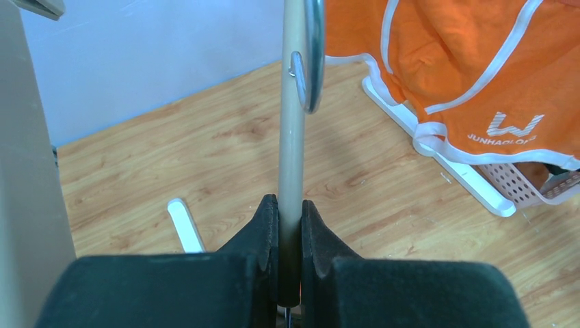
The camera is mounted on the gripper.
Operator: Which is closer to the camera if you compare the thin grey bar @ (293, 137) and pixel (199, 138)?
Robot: thin grey bar @ (293, 137)
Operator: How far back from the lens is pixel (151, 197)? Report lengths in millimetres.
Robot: 594
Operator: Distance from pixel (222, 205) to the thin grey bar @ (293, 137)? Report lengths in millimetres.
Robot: 488
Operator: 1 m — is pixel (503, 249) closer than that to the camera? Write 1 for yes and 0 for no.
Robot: 1
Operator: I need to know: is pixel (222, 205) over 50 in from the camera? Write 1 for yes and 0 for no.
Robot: 0
